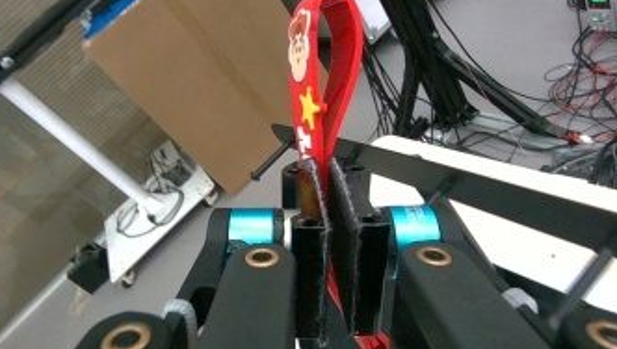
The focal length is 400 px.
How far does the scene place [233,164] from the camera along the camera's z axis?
5.935ft

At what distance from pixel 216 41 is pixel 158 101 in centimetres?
32.8

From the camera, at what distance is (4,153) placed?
1.90 meters

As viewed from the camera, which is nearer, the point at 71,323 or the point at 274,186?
the point at 274,186

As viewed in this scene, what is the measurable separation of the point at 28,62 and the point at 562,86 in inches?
58.14

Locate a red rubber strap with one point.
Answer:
(328, 58)

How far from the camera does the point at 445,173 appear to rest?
183mm

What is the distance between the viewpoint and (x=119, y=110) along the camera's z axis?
201.5 centimetres

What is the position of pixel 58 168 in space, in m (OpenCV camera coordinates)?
(-1.335, -0.035, 2.053)

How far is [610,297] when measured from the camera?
0.961ft

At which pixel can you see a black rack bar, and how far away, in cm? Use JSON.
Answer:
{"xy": [489, 190], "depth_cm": 16.7}

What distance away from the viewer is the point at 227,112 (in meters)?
1.71

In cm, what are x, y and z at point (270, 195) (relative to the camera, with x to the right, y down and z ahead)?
(-16.6, 9.2, 172.3)

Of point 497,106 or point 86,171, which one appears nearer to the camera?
point 497,106

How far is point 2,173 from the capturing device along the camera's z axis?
1931 millimetres

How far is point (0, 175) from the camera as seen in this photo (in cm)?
192.7

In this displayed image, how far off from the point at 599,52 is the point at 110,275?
208.6cm

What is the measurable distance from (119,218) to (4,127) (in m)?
0.71

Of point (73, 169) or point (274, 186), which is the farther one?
point (73, 169)

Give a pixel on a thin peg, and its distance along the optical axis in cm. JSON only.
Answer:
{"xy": [268, 160], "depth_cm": 187.8}
